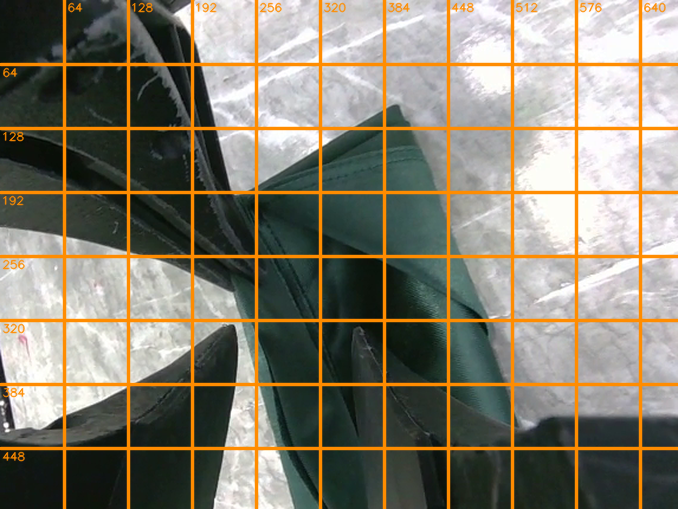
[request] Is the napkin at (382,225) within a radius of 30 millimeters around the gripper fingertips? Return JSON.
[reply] {"result": false}
